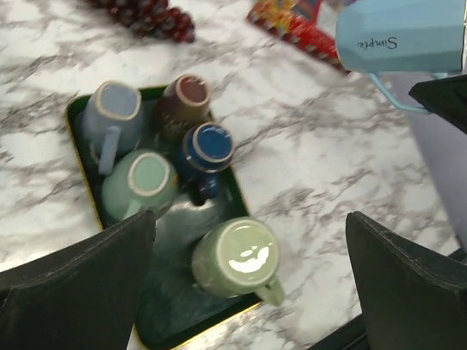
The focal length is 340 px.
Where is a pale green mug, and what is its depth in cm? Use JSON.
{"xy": [141, 184], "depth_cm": 36.6}
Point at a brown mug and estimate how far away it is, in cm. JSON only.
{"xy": [181, 108], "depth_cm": 39.8}
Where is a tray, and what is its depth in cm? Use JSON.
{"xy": [178, 311], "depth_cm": 40.7}
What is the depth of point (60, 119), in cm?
40.7
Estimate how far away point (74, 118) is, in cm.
40.8
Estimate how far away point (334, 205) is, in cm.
56.2
